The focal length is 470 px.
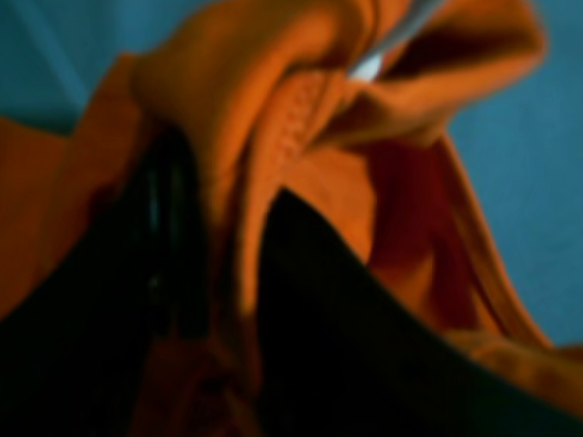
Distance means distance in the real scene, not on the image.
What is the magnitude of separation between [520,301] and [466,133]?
0.271ft

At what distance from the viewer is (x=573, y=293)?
0.809 ft

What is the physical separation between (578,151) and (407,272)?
0.362 ft

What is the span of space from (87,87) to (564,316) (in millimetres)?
253

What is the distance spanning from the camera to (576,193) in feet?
0.824

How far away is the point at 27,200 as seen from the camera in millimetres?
205

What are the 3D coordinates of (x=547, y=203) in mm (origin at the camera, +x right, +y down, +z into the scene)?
(120, -8, 249)

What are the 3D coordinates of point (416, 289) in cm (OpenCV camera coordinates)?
(5.2, 3.0, 21.8)

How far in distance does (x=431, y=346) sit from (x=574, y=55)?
0.249 meters

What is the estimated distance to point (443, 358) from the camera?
0.201ft

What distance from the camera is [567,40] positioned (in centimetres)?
25.8

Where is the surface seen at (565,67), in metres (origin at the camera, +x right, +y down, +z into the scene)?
(0.134, -0.076, 0.256)

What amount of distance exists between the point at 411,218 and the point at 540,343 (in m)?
0.086

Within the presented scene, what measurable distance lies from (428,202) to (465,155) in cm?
4.2

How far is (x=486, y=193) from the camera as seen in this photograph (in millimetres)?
244

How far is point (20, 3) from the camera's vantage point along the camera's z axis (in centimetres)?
22.0

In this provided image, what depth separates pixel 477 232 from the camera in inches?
8.99

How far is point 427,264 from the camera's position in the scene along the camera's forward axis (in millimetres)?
220
